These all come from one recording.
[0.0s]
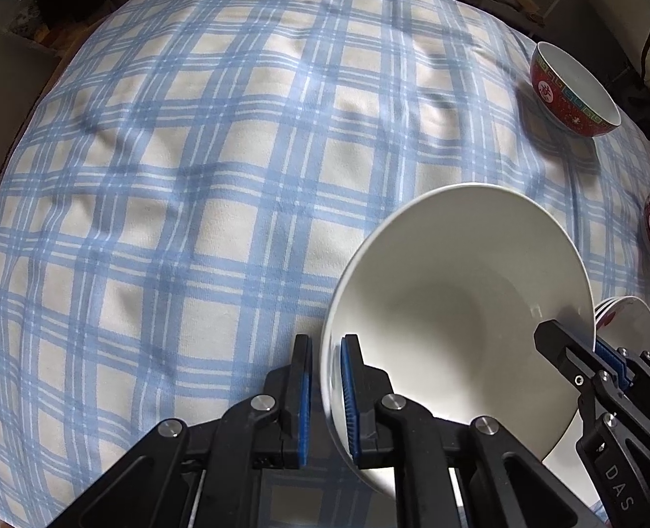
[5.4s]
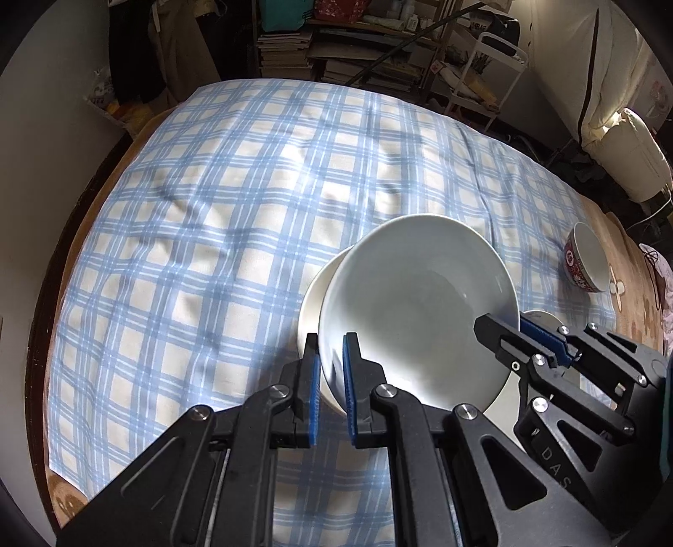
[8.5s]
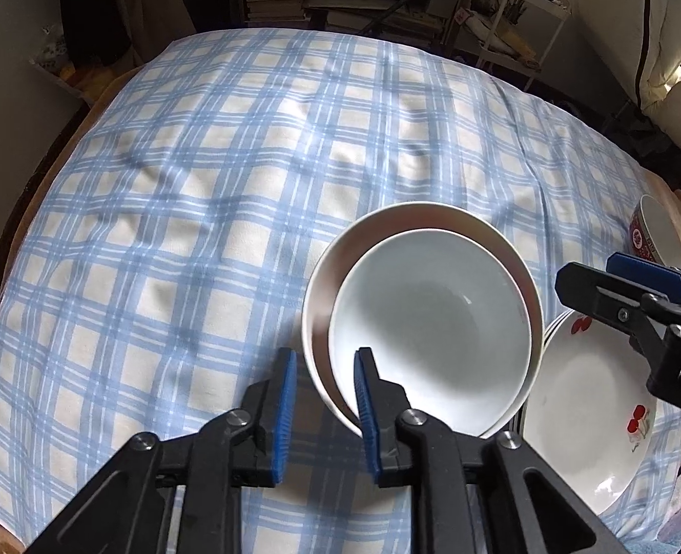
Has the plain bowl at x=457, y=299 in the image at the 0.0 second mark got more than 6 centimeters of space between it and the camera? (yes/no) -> Yes.
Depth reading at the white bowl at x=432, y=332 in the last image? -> Around 17.4 centimeters.
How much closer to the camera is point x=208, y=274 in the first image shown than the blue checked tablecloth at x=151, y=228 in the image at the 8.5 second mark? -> 6.8 centimeters.
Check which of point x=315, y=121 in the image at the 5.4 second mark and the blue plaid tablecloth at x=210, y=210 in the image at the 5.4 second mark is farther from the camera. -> Point x=315, y=121 in the image at the 5.4 second mark.
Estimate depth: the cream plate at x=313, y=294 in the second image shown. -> Around 15.8 centimeters.
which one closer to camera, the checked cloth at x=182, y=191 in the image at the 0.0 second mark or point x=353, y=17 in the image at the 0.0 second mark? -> The checked cloth at x=182, y=191 in the image at the 0.0 second mark.
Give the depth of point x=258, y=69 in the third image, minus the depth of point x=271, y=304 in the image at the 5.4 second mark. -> 7.7 centimeters.
